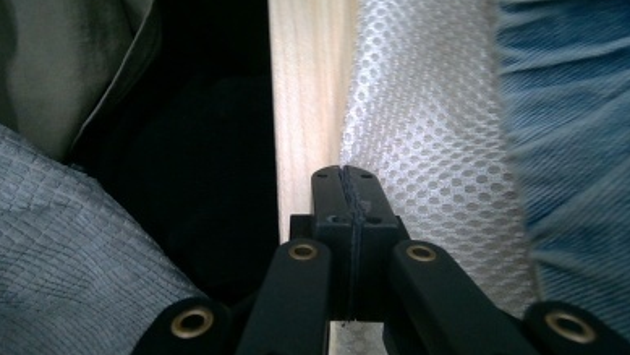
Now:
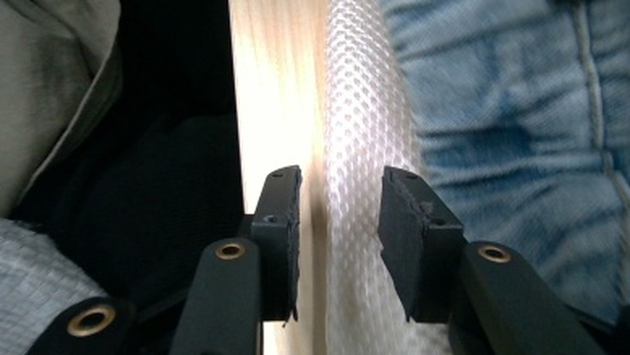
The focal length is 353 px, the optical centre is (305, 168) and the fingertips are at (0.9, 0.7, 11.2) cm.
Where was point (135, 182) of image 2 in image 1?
[173, 135]
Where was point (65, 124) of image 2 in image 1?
[109, 78]
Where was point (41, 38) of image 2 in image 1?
out of view
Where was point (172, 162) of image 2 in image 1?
[207, 117]
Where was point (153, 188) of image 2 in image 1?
[189, 141]
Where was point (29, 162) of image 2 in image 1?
[79, 114]
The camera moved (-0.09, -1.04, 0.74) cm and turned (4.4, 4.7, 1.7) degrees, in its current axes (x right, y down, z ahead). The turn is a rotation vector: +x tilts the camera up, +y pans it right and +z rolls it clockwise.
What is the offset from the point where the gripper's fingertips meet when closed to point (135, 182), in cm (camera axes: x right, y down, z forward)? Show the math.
Match in image 1: (173, 135)
Lens distortion: small
Corrected for the turn = (173, 135) rotated by (-4.4, -4.7, -1.7) degrees = (139, 166)
Disparity in y = 166 − 182 = -16 px
Pixels from centre = 166 − 168 = -2 px
Depth = (focal length × move down − pixels from centre × move ahead) / disparity = (353 × (-1.04) − (-2) × 0.74) / (-16) = (-367.12 − (-1.48)) / (-16) = -365.64 / (-16) = 22.9 cm
Right of the camera = (x − centre x) × depth / focal length = (135 − 305) × 22.9 / 353 = -11.0 cm
Down from the camera = (y − centre y) × depth / focal length = (182 − 168) × 22.9 / 353 = 0.9 cm
From the fingertips = (right, down, depth) − fingertips = (-11.0, 0.9, 22.9) − (0.9, 0.7, 11.2) = (-11.9, 0.2, 11.7) cm
Between the fingers? no
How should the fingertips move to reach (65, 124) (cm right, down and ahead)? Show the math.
Match in image 1: (109, 78)
Lens distortion: small
Corrected for the turn = (109, 78) rotated by (-4.4, -4.7, -1.7) degrees = (71, 109)
Disparity in y = 109 − 124 = -15 px
Pixels from centre = 109 − 168 = -59 px
Depth = (focal length × move down − pixels from centre × move ahead) / disparity = (353 × (-1.04) − (-59) × 0.74) / (-15) = (-367.12 − (-43.66)) / (-15) = -323.46 / (-15) = 21.6 cm
Right of the camera ≈ -14.9 cm
Down from the camera ≈ -2.7 cm
From the fingertips = (right, down, depth) − fingertips = (-14.9, -2.7, 21.6) − (0.9, 0.7, 11.2) = (-15.8, -3.4, 10.4) cm
Between the fingers? no
